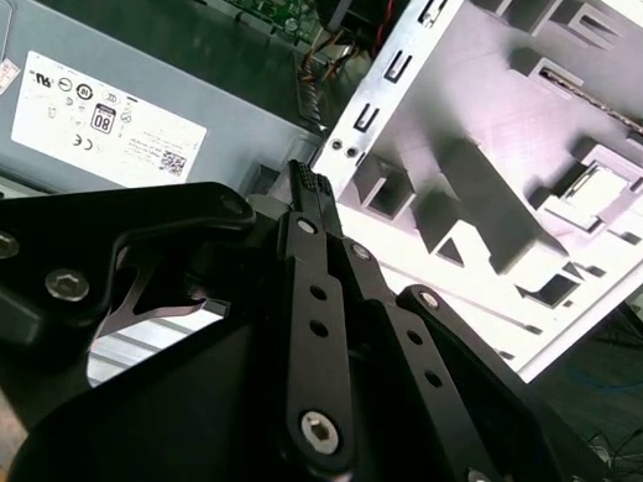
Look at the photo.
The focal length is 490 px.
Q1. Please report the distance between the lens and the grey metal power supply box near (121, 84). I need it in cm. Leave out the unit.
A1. 20.1

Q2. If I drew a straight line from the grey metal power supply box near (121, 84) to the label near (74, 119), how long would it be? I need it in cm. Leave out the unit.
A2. 2.7

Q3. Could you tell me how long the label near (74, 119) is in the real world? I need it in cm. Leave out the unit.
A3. 7.8

